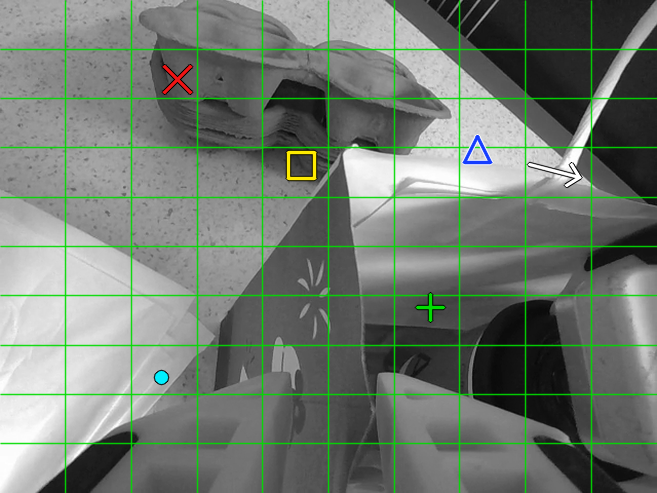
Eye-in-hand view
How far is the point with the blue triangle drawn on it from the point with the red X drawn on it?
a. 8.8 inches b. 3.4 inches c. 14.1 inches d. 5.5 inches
c
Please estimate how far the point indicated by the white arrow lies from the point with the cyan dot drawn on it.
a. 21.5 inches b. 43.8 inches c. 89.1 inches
a
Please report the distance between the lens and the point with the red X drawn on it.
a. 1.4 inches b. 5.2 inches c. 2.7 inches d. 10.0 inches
d
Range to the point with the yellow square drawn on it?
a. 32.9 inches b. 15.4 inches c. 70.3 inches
b
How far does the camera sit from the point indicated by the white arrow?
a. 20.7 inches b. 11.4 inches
a
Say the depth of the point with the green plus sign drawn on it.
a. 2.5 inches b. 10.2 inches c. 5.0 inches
b
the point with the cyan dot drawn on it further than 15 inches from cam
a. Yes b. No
b
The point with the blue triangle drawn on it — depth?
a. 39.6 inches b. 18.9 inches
b
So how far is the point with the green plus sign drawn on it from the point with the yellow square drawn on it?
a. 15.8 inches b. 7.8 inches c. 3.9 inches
b
